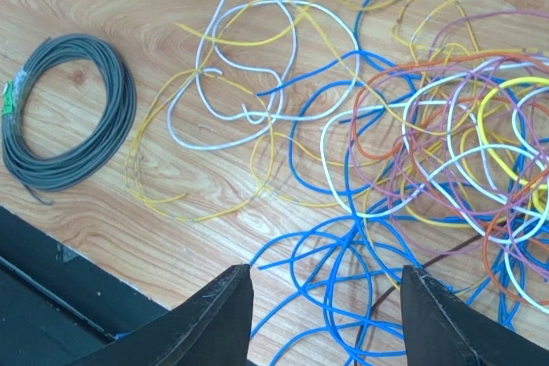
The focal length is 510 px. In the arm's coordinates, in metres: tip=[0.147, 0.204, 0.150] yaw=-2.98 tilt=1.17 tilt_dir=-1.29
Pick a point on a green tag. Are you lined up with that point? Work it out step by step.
Green tag: at (9, 94)
Where the gripper would land if it went straight down: (401, 319)
Offset right in the picture: about -0.298 m
Offset up in the picture: about 0.183 m
Picture right, in the arm's axes = (cos(yaw), sin(yaw)) = (cos(-2.98), sin(-2.98)) = (-0.987, -0.161)
Picture up, in the arm's axes = (-sin(yaw), cos(yaw)) = (0.161, -0.987)
Move = offset right * picture right + offset up * picture up = -0.298 * (-0.987, -0.161) + 0.183 * (0.161, -0.987) = (0.324, -0.133) m
Goal = tip + move = (0.147, 0.204) + (0.324, -0.133) = (0.471, 0.071) m
Length of the move = sqrt(0.324^2 + (-0.133)^2) = 0.350 m
Lined up (within 0.02 m)? 0.350 >= 0.02, so no
